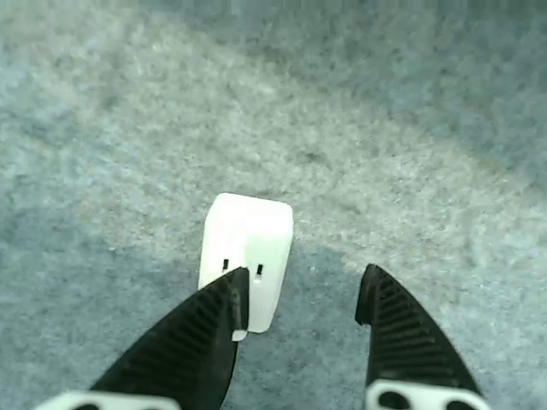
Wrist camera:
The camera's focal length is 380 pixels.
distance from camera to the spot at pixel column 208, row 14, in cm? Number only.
13.0
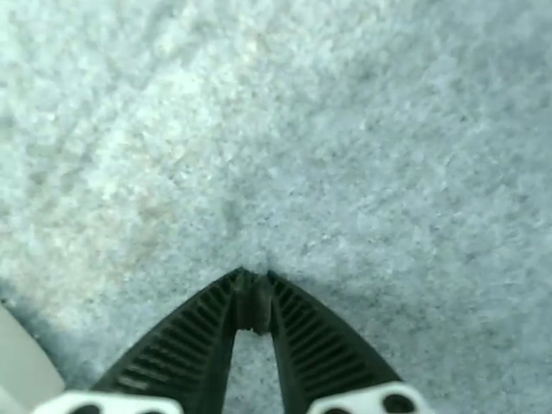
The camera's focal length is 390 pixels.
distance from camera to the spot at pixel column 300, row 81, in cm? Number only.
9.5
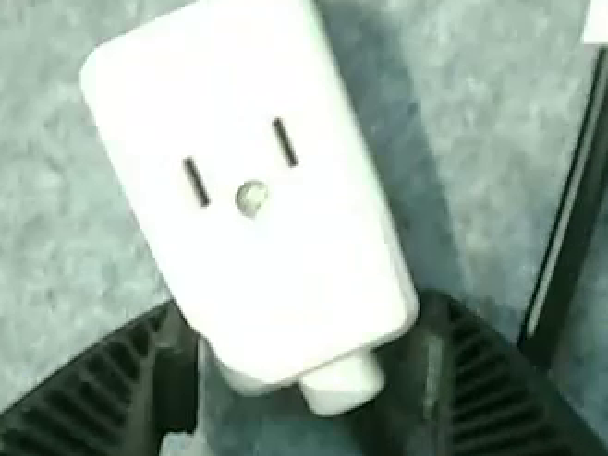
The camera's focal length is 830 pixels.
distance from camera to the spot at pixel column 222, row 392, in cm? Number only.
13.2
